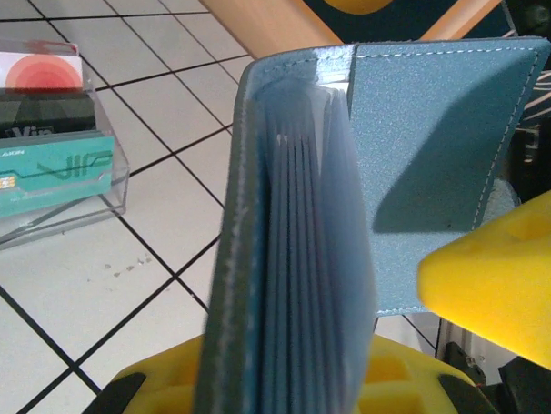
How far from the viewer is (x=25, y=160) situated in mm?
240

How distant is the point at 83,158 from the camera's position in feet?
0.89

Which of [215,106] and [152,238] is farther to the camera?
[215,106]

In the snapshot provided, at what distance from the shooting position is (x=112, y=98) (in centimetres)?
37.9

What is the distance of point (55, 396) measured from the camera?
0.724ft

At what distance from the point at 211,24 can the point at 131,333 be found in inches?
20.29

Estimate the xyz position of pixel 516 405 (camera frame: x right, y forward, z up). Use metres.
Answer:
(0.231, 0.341, -0.190)

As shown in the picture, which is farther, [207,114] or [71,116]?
[207,114]

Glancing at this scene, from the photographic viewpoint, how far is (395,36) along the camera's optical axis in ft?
1.83

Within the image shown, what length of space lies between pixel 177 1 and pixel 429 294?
0.62 metres

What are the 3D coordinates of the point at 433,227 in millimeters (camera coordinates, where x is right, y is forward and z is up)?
(62, 140, -8)

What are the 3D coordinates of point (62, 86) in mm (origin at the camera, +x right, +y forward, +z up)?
(-164, 274, 92)

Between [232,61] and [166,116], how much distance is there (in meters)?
0.21

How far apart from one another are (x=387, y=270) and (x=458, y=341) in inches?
17.69

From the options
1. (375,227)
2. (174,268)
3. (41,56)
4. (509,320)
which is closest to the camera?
(509,320)

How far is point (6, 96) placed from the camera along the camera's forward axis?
243 millimetres

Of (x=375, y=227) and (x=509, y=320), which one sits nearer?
(x=509, y=320)

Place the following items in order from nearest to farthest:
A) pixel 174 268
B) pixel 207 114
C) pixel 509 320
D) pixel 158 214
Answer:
pixel 509 320 < pixel 174 268 < pixel 158 214 < pixel 207 114

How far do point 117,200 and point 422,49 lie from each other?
0.28 m

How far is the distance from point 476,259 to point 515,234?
0.01 meters

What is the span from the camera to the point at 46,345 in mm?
232

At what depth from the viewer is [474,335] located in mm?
536

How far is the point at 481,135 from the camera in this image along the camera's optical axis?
4.74 inches
